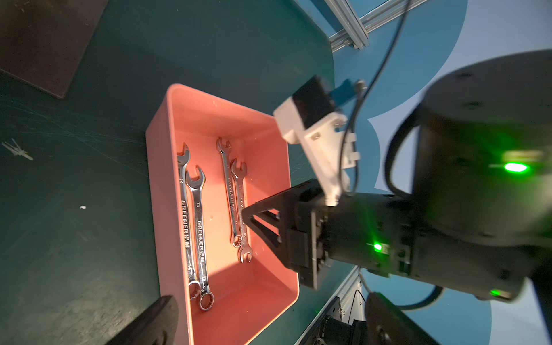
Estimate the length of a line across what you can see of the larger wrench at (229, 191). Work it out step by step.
Actual size ≈ 14.4 cm
Endpoints: (223, 145), (238, 247)
Apparent size = sqrt((238 - 223)^2 + (247 - 145)^2) = 103 px
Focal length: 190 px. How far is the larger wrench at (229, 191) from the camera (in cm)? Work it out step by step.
Distance = focal length * actual size / apparent size = 190 * 14.4 / 103 = 26.6 cm
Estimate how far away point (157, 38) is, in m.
0.221
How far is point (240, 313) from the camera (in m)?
0.238
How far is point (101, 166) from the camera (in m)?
0.179
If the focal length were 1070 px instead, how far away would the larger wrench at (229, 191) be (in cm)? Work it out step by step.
Distance = focal length * actual size / apparent size = 1070 * 14.4 / 103 = 149.6 cm
